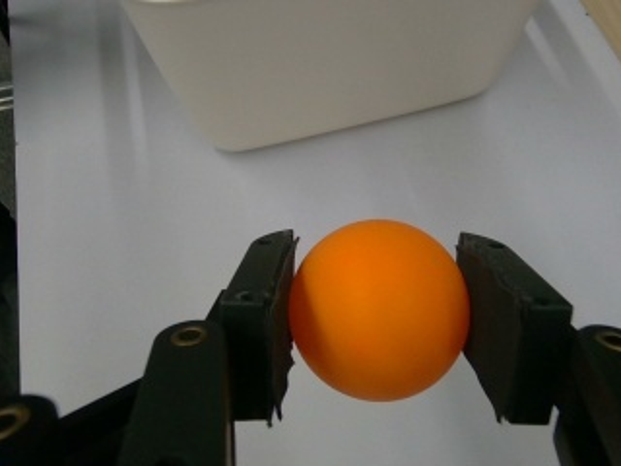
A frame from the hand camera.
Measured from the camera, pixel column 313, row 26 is 0.22 m away.
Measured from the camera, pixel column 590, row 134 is 0.33 m away.
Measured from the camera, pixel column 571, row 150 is 0.33 m away.
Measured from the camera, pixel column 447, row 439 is 0.26 m away.
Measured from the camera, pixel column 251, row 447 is 0.26 m away.
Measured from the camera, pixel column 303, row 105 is 0.29 m away.
